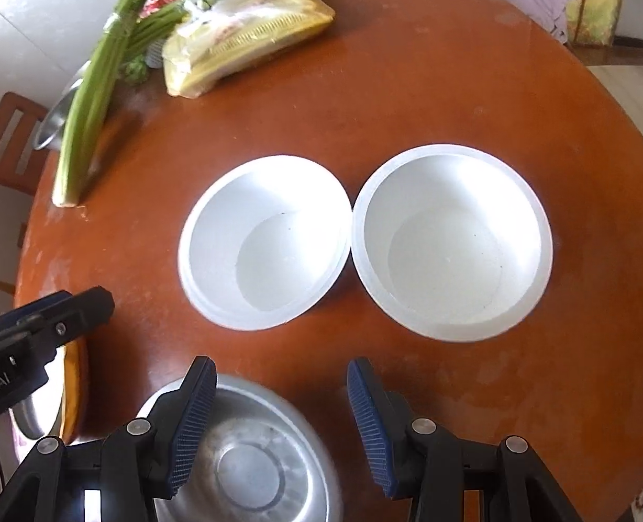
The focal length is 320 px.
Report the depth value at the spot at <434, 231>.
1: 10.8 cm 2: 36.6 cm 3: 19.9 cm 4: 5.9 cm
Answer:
3
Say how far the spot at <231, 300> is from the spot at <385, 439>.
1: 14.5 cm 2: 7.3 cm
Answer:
1
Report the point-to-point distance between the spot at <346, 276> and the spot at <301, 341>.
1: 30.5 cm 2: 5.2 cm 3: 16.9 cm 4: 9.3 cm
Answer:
2
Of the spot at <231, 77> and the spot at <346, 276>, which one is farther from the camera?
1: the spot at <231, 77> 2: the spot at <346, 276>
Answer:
1
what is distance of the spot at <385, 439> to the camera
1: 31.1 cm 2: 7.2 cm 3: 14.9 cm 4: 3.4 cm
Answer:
2
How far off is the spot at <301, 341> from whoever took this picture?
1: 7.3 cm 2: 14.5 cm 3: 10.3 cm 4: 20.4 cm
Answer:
4
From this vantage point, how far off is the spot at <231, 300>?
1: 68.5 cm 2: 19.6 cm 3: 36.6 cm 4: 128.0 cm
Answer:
2
